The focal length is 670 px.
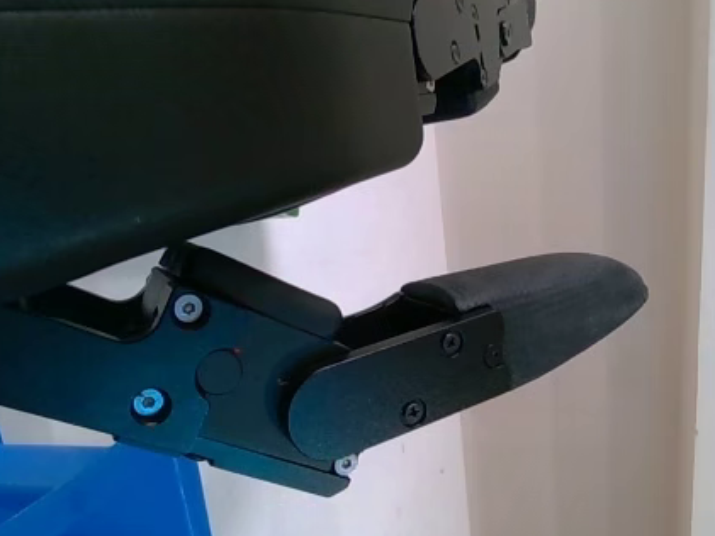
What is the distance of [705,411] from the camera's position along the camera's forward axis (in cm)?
60.8

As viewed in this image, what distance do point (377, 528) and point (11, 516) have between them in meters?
0.342

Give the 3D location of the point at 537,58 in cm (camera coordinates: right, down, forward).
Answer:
(16.7, -19.3, 62.5)

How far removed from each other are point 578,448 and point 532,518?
11.0 cm

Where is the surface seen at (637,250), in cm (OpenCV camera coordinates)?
(27.4, -1.7, 64.7)

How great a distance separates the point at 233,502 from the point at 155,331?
243 mm

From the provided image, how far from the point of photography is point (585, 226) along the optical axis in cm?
65.4

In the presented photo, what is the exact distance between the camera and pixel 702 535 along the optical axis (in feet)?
2.072

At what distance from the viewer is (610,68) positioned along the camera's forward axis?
61.4cm

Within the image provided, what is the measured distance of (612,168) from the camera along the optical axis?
635mm

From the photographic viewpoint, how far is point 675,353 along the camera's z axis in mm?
665

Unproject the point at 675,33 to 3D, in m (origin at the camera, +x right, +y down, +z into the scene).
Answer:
(0.282, -0.208, 0.595)

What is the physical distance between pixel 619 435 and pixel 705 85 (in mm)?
363

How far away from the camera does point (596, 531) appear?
743mm

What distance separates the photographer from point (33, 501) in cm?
13.1

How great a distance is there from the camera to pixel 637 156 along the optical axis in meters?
0.626

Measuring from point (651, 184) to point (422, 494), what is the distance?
0.362 m
